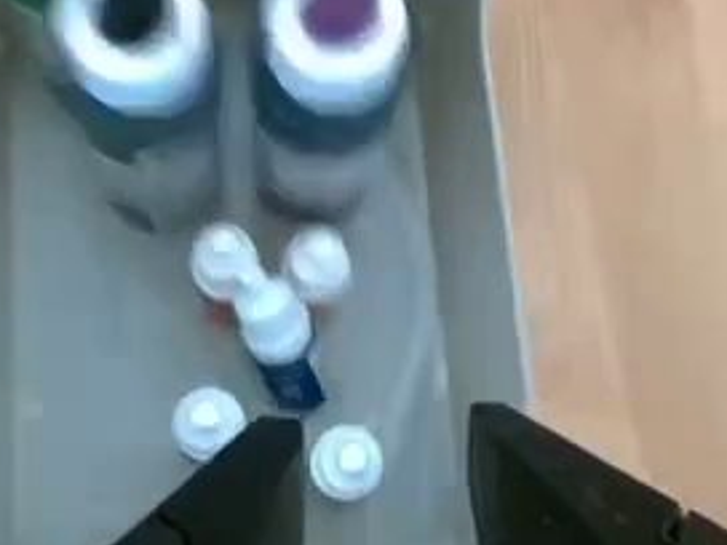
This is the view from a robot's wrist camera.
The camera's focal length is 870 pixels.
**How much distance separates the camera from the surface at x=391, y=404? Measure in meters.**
0.247

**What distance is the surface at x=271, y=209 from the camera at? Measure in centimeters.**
25.3

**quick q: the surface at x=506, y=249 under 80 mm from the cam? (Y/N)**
N

